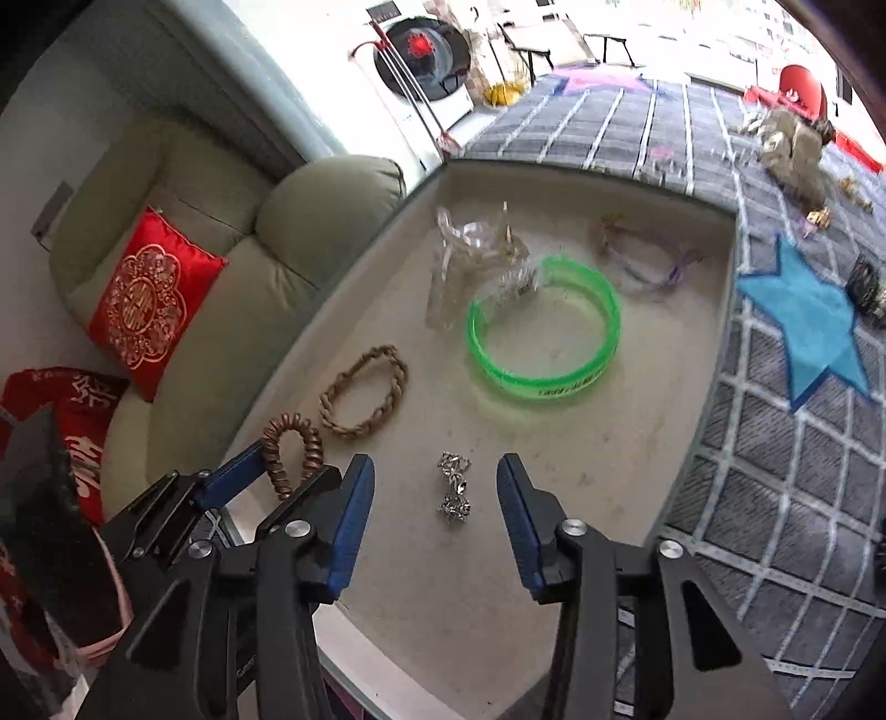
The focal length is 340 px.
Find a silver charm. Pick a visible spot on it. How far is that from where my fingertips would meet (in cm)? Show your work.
Where the fingertips would meet: pixel (436, 472), depth ≈ 12.9 cm
Silver charm: pixel (453, 506), depth ≈ 14.5 cm
Ahead = object depth − fingertip depth = 14.5 − 12.9 = 1.6 cm
Right of the fingertips ≈ 0.8 cm
Down from the fingertips ≈ 2.1 cm
Total distance = √(ahead² + right² + down²) = √(1.6² + 0.8² + 2.1²) = 2.8 cm
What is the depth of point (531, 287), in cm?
17.7
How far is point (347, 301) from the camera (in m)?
0.21
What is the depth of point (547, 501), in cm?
8.8
